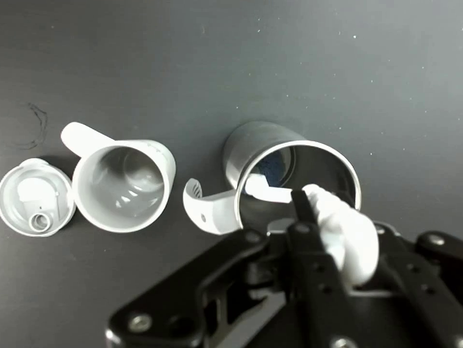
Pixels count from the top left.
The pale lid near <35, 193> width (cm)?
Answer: 8.9
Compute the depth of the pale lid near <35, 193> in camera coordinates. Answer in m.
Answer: 0.423
